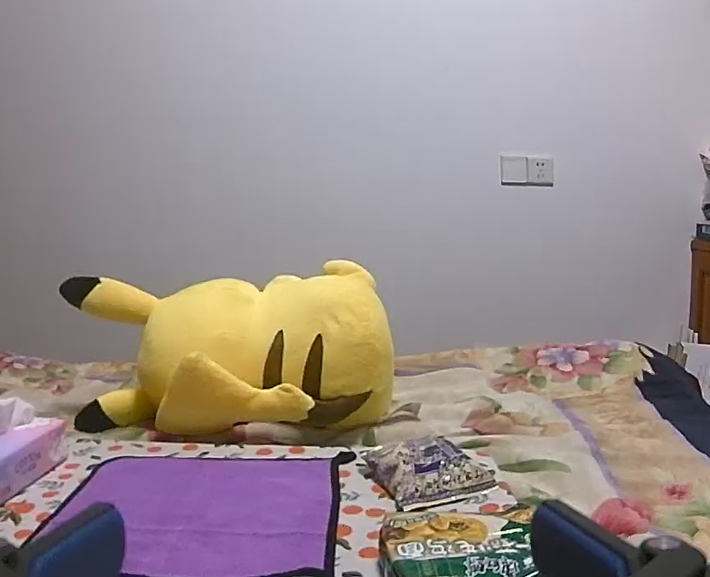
Operator: Looking at this photo, what's the depth of the surface at (433, 164)? In meters, please.
Robot: ~1.92 metres
Operator: Camera-to-surface at (338, 199) range? In meters, please.
Robot: ~1.94 metres
Operator: 2 metres — is the surface at (214, 287) closer than that to the camera? Return a boolean.
Robot: True
Operator: Measured from the camera, is the surface at (101, 376) farther than the surface at (211, 103)? Return a boolean.
Robot: False
Operator: Please tell me the depth of the surface at (315, 141) as seen from the camera. In meters, please.
Robot: ~1.92 metres
Operator: Range to the surface at (17, 31)? In meters, please.
Robot: ~1.91 metres
Operator: I'd like to know the distance between the surface at (338, 199) and the surface at (214, 287). In meters, please.
Robot: ~1.06 metres
